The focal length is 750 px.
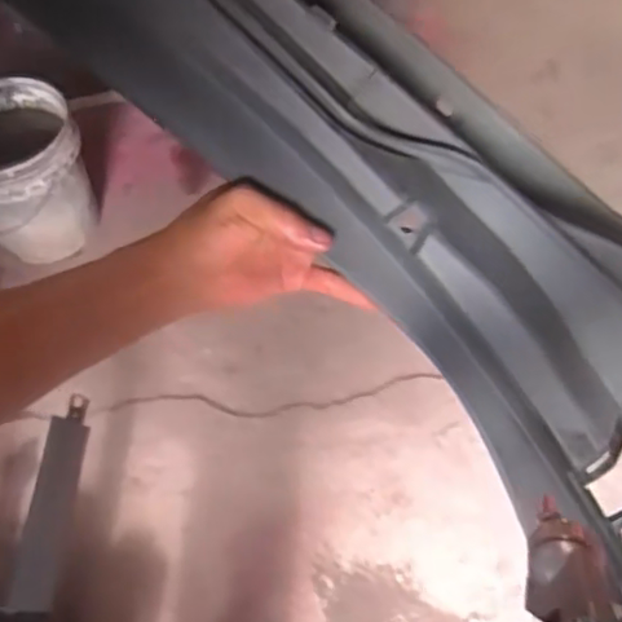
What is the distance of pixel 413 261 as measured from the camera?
1.579 ft

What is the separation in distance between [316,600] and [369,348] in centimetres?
56.6

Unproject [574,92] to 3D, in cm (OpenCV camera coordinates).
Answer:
(65.6, -54.3, 190.0)

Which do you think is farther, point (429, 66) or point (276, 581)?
point (276, 581)

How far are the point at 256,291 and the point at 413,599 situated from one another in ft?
3.15

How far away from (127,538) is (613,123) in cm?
147.1

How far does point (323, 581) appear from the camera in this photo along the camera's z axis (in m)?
1.34

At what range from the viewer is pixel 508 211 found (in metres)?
0.50

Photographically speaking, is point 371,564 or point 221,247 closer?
point 221,247

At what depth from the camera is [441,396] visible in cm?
153.1

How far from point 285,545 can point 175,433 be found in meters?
0.32

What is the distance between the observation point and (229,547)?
137.7cm

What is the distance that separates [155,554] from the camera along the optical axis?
1.37 metres

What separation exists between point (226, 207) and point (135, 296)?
82 millimetres

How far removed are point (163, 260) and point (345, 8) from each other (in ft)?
0.68

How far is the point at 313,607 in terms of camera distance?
1314 millimetres

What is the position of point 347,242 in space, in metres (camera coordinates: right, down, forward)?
(0.023, -0.045, 0.505)

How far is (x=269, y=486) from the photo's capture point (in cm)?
144.5

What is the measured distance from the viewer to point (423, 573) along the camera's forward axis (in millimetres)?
1310

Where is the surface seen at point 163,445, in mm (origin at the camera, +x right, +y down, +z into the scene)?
(-300, 274, 1493)
